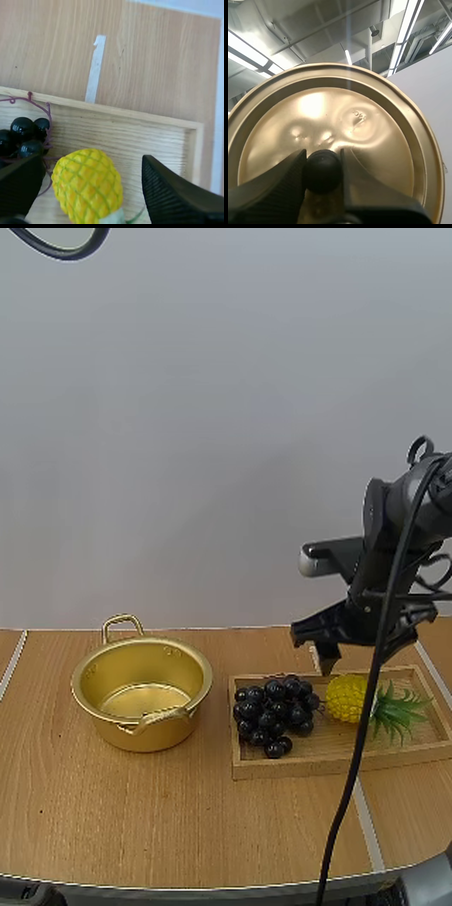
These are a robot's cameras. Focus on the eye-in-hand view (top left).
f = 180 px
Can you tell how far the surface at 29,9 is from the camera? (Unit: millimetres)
230 mm.
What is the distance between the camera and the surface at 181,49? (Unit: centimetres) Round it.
24 cm.
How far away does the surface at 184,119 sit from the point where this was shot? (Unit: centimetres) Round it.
22 cm.
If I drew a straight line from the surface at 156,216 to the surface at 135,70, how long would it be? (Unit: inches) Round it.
7 in.
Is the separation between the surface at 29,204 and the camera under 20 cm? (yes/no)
Yes.
